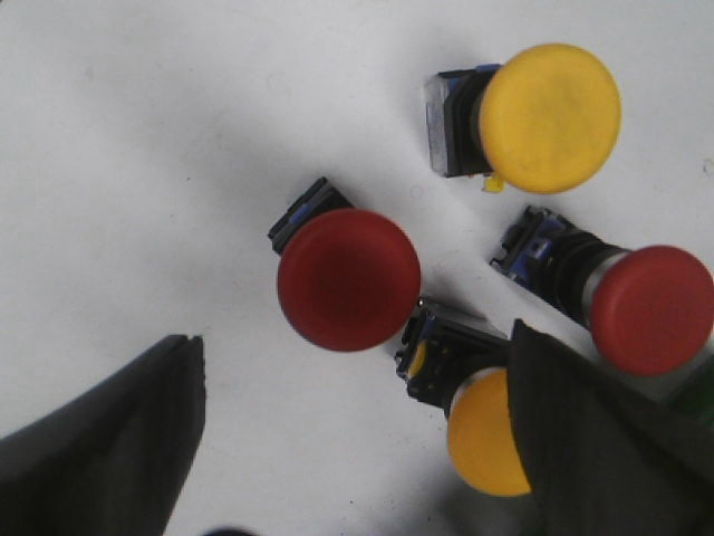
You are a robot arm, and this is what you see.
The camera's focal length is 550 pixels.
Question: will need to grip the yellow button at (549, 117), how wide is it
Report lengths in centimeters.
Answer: 3.7 centimeters

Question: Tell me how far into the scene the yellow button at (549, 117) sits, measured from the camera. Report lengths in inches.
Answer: 5.6 inches

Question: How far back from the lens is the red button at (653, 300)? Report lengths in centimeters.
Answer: 15.7 centimeters

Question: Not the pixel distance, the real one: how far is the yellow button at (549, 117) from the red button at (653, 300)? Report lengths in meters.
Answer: 0.061 meters

